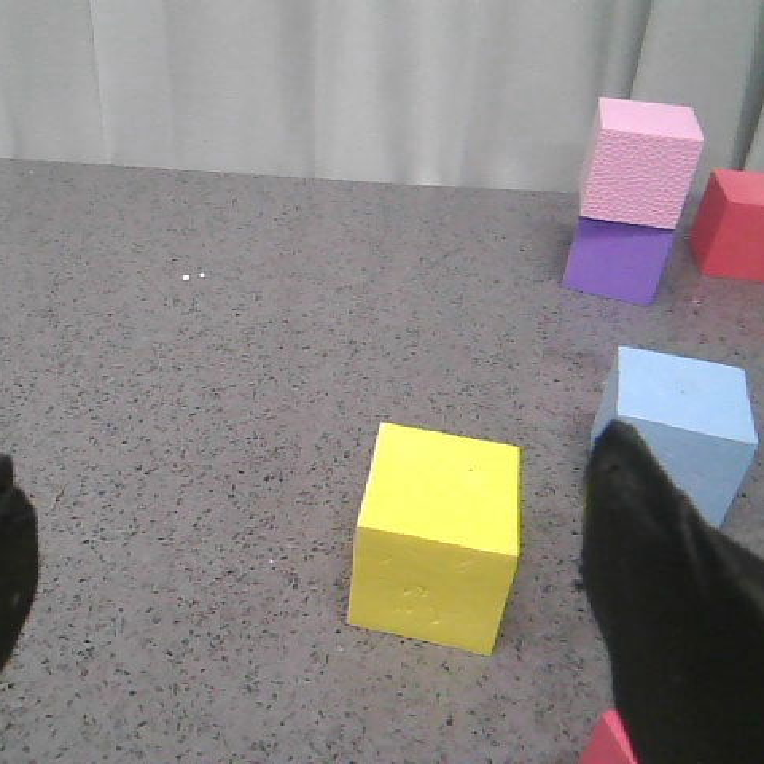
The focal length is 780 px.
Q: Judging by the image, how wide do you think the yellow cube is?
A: 5.9 cm.
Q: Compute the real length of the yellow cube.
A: 8.3 cm.
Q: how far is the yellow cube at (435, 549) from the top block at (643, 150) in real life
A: 31.4 cm.
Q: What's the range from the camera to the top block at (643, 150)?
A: 48.2 cm.
